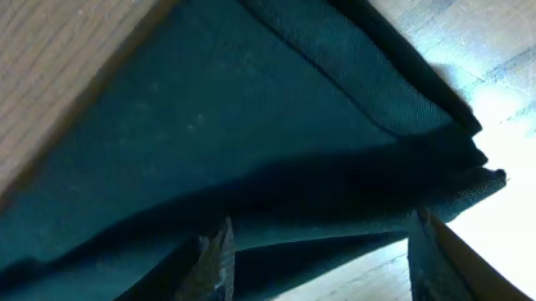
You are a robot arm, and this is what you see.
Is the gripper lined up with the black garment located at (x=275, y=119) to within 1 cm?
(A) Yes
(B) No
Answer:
B
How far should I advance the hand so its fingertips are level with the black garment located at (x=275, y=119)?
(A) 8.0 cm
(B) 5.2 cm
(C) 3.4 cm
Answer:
A
